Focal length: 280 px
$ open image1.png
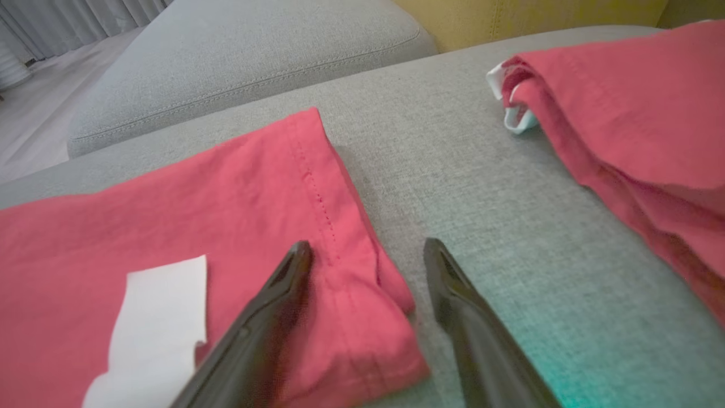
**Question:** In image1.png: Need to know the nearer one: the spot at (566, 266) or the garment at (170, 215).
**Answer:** the spot at (566, 266)

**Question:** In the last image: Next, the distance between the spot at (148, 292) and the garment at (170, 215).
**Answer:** 0.032 metres

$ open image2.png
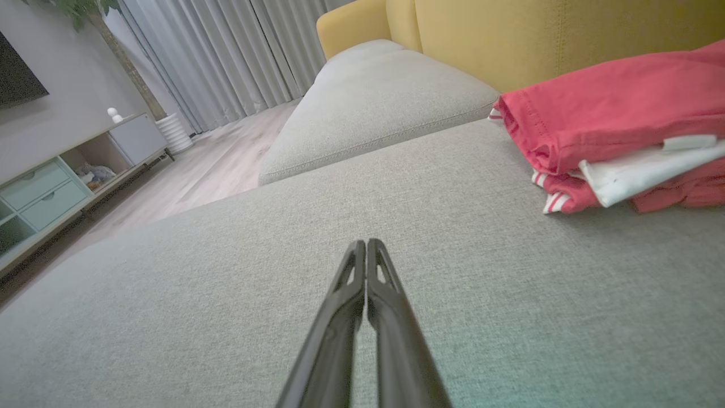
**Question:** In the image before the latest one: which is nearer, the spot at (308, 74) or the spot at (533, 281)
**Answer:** the spot at (533, 281)

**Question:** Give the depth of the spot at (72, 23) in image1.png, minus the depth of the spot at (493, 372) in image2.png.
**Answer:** 2.234 metres

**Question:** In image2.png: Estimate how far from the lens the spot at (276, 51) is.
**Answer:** 3.139 metres

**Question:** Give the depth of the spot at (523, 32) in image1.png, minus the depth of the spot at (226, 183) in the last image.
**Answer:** -1.335 metres

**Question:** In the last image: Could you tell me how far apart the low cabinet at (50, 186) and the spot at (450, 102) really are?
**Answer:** 2.378 metres

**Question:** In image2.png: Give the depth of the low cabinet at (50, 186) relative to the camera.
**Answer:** 1.642 metres

